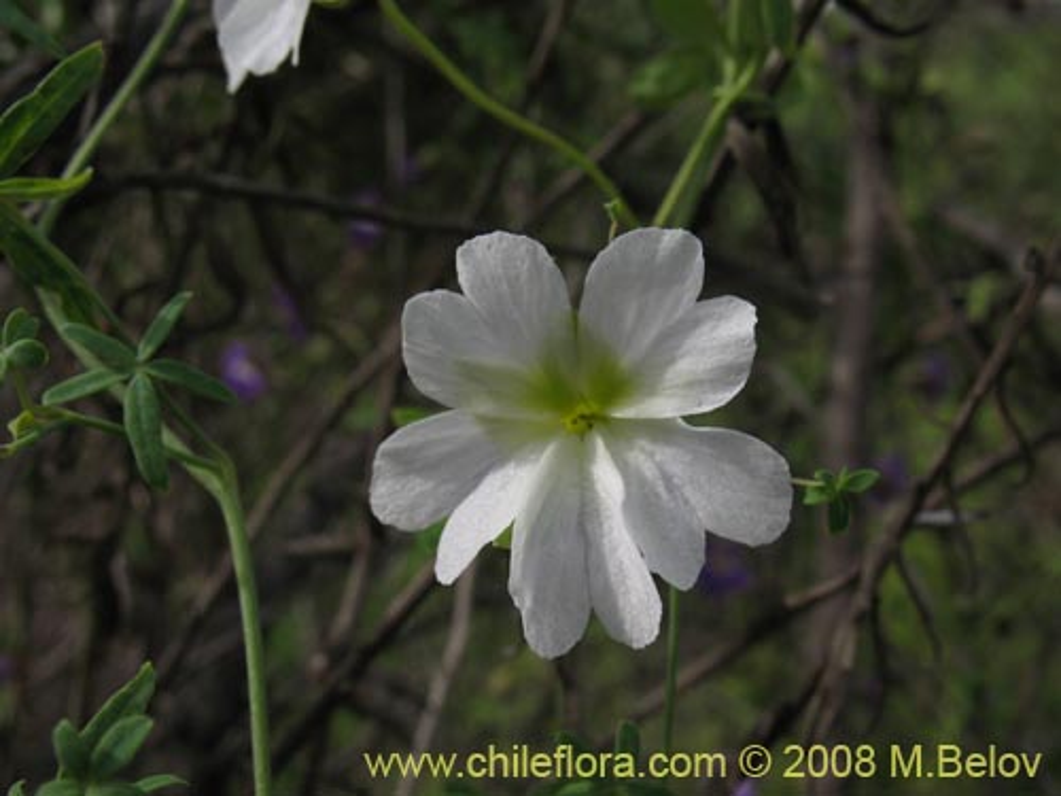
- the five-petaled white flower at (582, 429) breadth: 4.4 cm
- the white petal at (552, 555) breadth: 0.7 cm
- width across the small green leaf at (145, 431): 0.3 cm
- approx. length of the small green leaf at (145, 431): 1.2 cm
